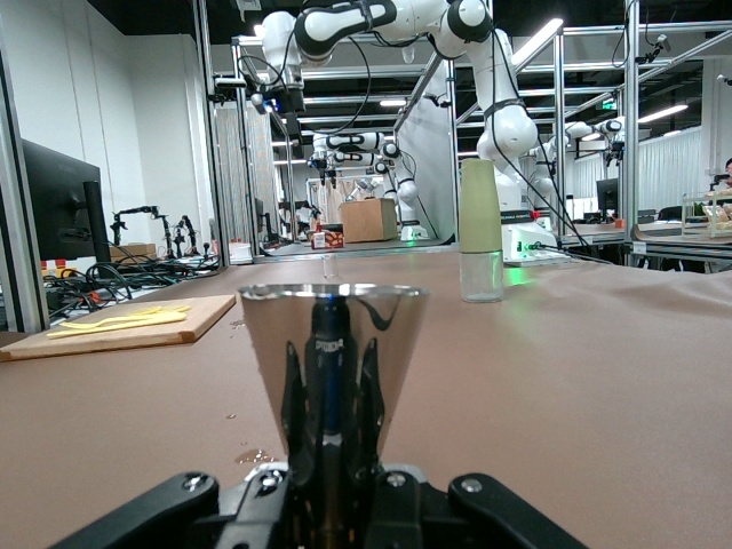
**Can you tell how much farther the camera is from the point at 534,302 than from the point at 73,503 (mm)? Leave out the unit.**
466

